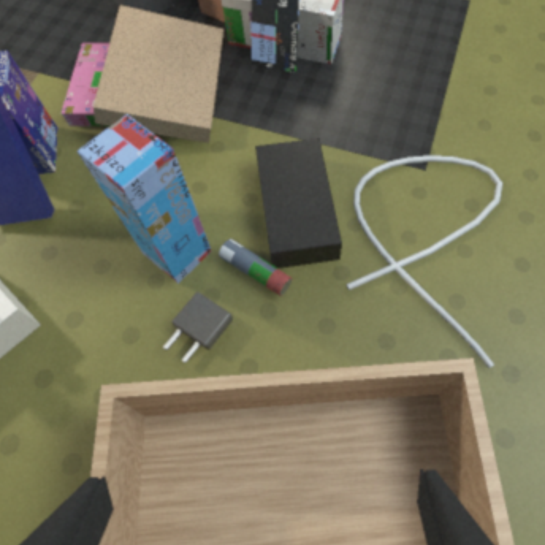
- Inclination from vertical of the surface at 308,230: 90 deg
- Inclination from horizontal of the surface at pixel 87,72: 0 deg
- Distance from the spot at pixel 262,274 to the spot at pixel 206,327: 6.2 centimetres
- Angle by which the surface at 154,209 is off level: 90 deg
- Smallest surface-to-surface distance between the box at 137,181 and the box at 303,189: 5.1 centimetres
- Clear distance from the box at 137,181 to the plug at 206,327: 2.3 centimetres
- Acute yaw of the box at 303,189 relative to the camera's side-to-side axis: 83 deg
